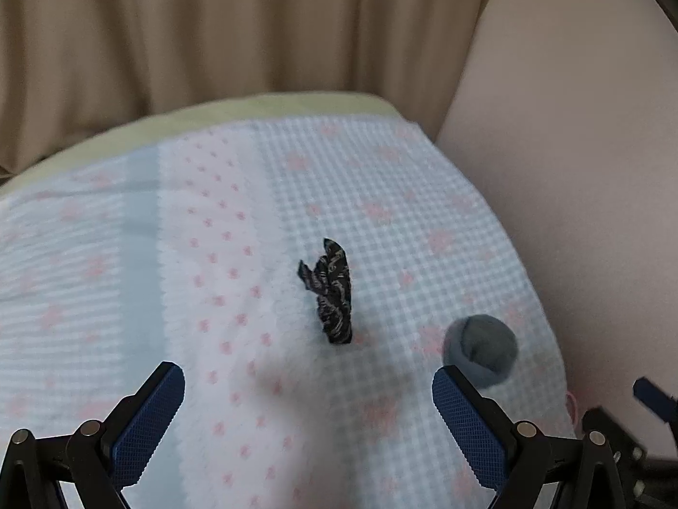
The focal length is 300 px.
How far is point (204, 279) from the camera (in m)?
0.377
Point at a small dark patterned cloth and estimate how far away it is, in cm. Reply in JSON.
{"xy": [330, 293], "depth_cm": 35.9}
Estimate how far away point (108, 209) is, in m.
0.418
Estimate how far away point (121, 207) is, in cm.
42.2
